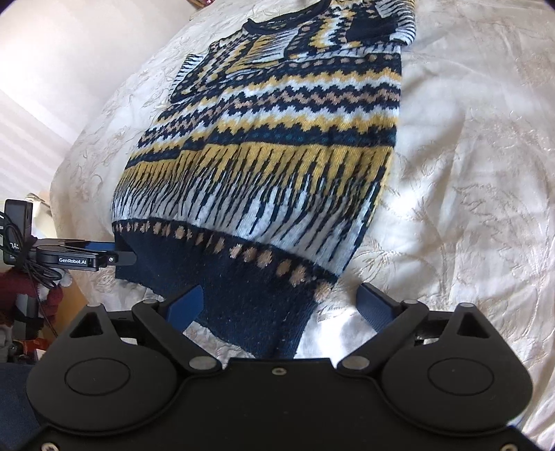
[request] Work out how far the point at (329, 354) is from the camera's viewpoint.
[A] 14cm
[B] 24cm
[C] 41cm
[reply] A
[request] From the camera, how far is the point at (421, 381)?
[A] 4cm
[B] 2cm
[reply] A
[request] What's the spatial distance between the point at (440, 256) and the point at (160, 32)?
[A] 113cm
[B] 359cm
[C] 202cm
[reply] C
